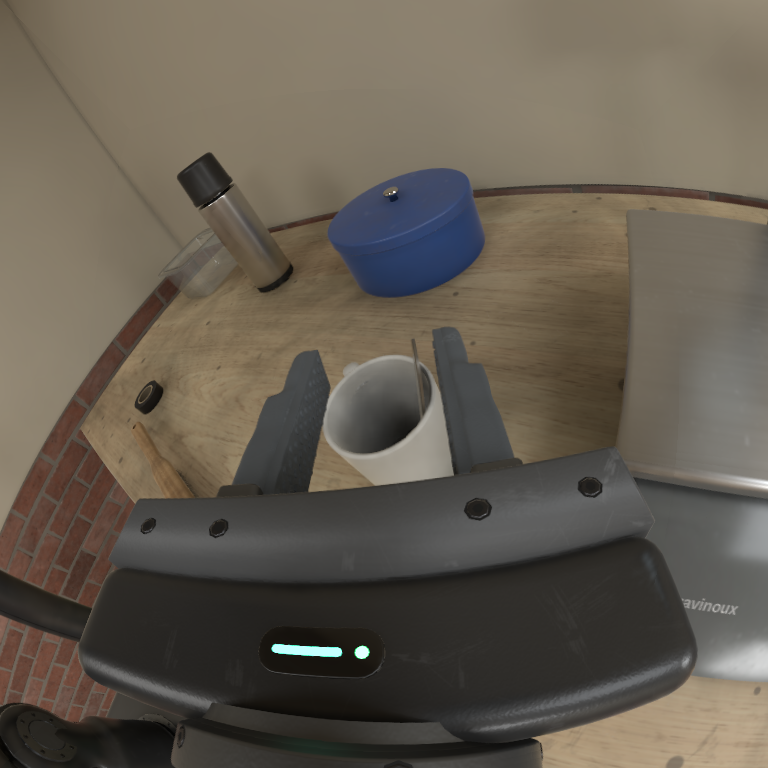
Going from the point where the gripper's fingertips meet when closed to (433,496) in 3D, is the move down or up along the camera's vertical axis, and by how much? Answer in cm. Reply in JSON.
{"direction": "down", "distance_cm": 3.0}

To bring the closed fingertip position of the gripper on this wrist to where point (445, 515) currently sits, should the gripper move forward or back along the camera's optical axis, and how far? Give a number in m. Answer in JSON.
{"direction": "back", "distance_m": 0.093}

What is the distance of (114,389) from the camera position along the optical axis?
0.73m

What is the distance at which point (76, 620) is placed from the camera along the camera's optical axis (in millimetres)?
271

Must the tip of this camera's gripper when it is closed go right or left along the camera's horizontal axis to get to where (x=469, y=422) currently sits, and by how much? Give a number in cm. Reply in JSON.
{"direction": "right", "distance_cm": 2.5}

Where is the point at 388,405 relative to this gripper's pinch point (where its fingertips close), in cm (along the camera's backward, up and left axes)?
(-14.4, -2.7, -0.6)

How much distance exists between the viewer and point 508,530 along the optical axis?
5.6cm

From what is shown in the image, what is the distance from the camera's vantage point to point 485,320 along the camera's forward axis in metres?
0.38

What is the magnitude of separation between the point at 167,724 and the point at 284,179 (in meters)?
1.00

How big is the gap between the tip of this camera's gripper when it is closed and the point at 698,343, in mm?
175

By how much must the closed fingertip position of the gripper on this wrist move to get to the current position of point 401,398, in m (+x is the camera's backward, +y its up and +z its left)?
(-0.140, -0.021, -0.016)

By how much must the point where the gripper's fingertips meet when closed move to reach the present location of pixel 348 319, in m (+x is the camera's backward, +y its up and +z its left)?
(-0.323, 0.073, 0.043)

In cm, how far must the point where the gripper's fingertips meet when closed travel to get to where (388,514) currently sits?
9.6

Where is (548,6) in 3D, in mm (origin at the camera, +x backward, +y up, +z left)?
(-266, 473, -206)

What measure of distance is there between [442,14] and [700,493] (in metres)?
0.60

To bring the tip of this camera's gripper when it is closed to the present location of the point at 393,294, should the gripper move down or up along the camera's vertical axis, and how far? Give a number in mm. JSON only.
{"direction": "up", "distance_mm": 101}

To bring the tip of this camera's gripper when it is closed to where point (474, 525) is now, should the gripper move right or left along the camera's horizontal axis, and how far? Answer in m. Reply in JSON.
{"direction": "right", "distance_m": 0.017}

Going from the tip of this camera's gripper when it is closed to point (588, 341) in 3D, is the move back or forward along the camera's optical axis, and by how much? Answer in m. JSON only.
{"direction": "forward", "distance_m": 0.155}

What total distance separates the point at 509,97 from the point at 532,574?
589 mm

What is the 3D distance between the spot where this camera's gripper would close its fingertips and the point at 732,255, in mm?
259
